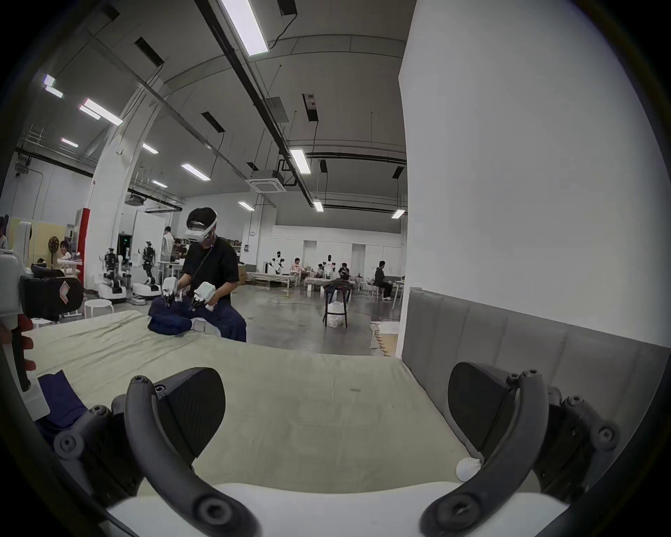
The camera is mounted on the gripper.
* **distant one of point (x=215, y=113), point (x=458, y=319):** point (x=215, y=113)
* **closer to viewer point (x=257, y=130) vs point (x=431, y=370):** point (x=431, y=370)
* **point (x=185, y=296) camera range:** 127cm
